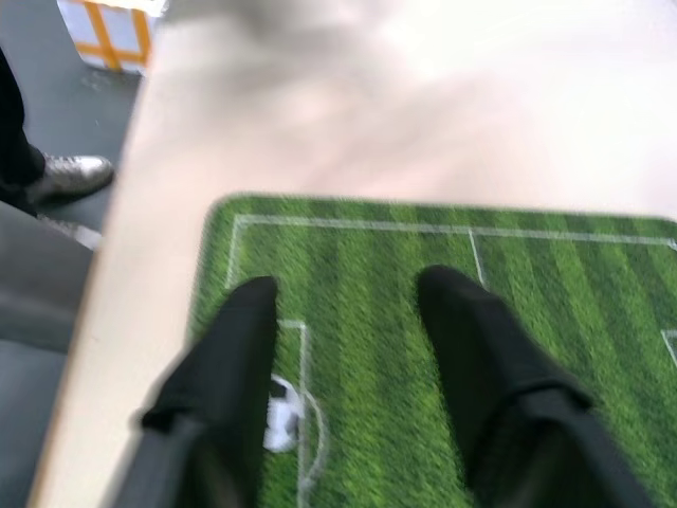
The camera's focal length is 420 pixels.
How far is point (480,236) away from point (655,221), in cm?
9.1 cm
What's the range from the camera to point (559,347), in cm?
16.1 cm
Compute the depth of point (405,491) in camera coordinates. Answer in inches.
5.1 in
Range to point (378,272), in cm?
17.3 cm
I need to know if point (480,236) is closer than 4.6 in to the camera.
no
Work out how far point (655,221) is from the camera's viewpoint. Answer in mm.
200 mm
